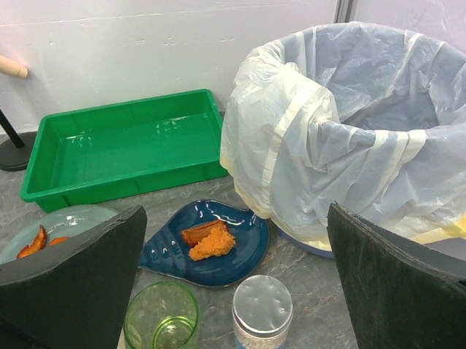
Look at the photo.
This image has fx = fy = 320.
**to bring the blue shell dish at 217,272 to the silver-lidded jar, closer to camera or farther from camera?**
closer

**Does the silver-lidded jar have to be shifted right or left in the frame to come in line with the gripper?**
left

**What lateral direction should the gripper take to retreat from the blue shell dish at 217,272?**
right

